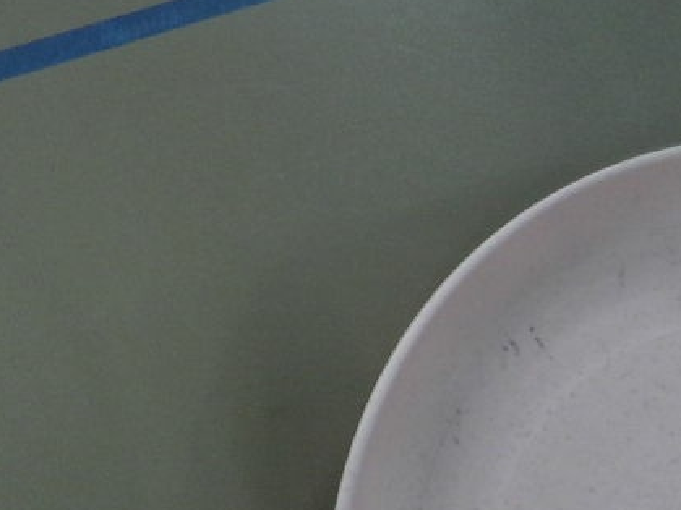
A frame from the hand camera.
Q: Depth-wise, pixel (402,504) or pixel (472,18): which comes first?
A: Pixel (402,504).
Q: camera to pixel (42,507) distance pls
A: 18.0 cm.
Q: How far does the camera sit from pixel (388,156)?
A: 21.8 cm.
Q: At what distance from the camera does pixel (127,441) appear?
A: 18.7 cm.
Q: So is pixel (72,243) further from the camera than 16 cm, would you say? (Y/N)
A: Y.
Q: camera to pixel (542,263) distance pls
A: 18.8 cm.
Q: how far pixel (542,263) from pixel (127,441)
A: 11.2 cm.
